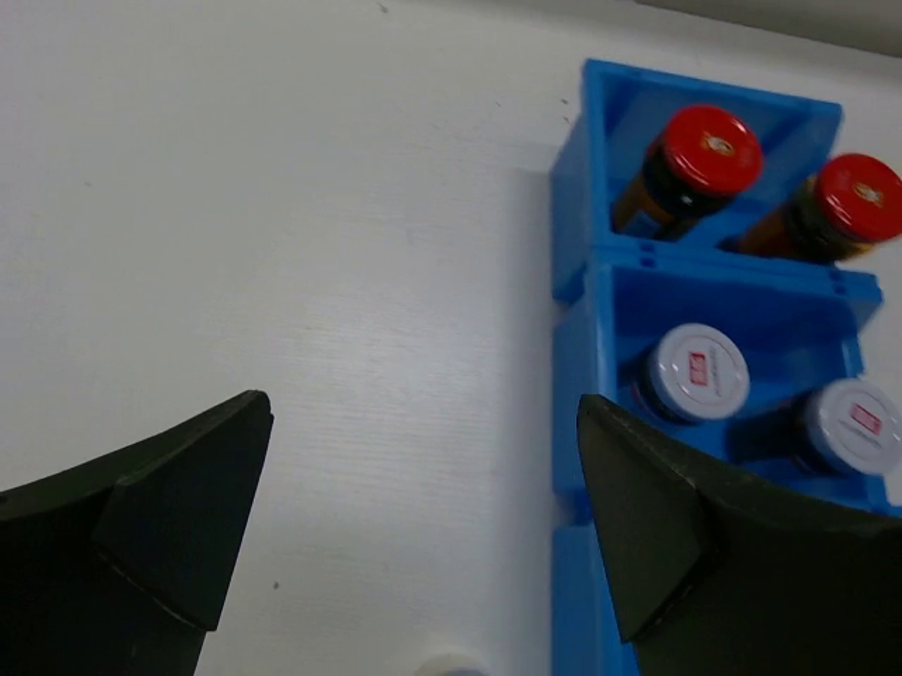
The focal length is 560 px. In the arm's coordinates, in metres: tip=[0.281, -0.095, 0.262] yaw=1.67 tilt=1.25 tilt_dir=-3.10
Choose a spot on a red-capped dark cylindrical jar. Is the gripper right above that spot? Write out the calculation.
Red-capped dark cylindrical jar: pixel (702, 161)
Going straight down, the gripper lands at: (369, 494)
Offset right in the image ≈ 0.189 m
Offset up in the image ≈ 0.192 m
Image right, in the arm's axes = (cos(yaw), sin(yaw)) = (cos(1.67), sin(1.67)) = (-0.099, 0.995)
Image up, in the arm's axes = (-sin(yaw), cos(yaw)) = (-0.995, -0.099)
Move = offset right · image right + offset up · image up = 0.189 · (-0.099, 0.995) + 0.192 · (-0.995, -0.099) = (-0.210, 0.169) m
Goal = tip + move = (0.281, -0.095) + (-0.210, 0.169) = (0.071, 0.074) m
Distance to move = √((-0.210)² + 0.169²) = 0.270 m
Lined up (within 0.02 m)? 0.270 ≥ 0.02, so no
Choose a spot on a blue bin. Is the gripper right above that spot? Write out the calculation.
Blue bin: pixel (630, 102)
Going straight down, the gripper lands at: (369, 494)
Offset right in the image ≈ 0.174 m
Offset up in the image ≈ 0.279 m
Image right, in the arm's axes = (cos(yaw), sin(yaw)) = (cos(1.67), sin(1.67)) = (-0.099, 0.995)
Image up, in the arm's axes = (-sin(yaw), cos(yaw)) = (-0.995, -0.099)
Move = offset right · image right + offset up · image up = 0.174 · (-0.099, 0.995) + 0.279 · (-0.995, -0.099) = (-0.295, 0.146) m
Goal = tip + move = (0.281, -0.095) + (-0.295, 0.146) = (-0.014, 0.051) m
Distance to move = √((-0.295)² + 0.146²) = 0.329 m
Lined up (within 0.02 m)? 0.329 ≥ 0.02, so no
